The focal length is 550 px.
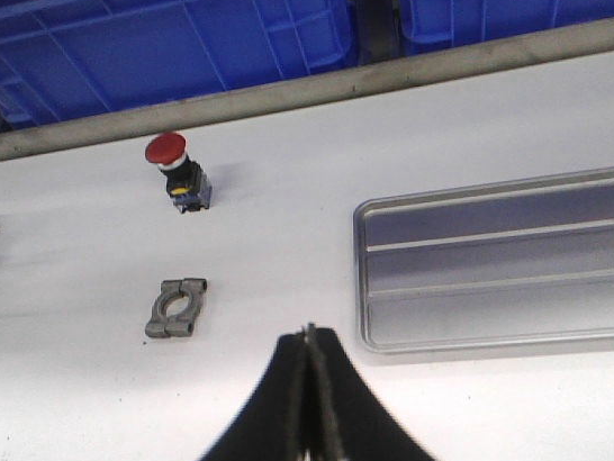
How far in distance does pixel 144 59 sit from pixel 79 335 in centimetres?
28.0

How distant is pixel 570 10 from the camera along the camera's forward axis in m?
0.515

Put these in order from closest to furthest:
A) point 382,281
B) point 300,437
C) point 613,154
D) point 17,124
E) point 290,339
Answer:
point 300,437 → point 290,339 → point 382,281 → point 613,154 → point 17,124

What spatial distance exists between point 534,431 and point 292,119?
37.5 cm

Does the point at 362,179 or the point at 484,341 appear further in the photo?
the point at 362,179

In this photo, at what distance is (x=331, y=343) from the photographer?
0.106m

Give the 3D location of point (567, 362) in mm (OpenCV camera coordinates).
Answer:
(167, 85, 363)

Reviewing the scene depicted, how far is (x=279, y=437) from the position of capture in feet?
0.248

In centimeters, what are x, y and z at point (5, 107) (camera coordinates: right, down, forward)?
(-34.0, -13.9, 62.2)

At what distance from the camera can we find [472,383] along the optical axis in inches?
14.54

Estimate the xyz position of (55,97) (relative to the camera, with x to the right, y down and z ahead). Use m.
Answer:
(-0.277, -0.147, 0.608)

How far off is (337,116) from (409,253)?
0.644 feet

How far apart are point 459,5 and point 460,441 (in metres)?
0.375

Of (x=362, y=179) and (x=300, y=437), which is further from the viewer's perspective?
(x=362, y=179)

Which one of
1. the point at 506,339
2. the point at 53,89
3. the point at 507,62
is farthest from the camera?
the point at 53,89

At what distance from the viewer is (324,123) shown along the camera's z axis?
57.2 cm

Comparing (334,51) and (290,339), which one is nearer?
(290,339)

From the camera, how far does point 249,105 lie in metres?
0.600

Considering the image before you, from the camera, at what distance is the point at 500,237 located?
1.415ft

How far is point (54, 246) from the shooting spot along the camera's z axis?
0.554m

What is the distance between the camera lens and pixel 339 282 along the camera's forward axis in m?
0.445

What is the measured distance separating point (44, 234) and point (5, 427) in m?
0.204

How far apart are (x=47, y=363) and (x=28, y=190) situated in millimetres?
243
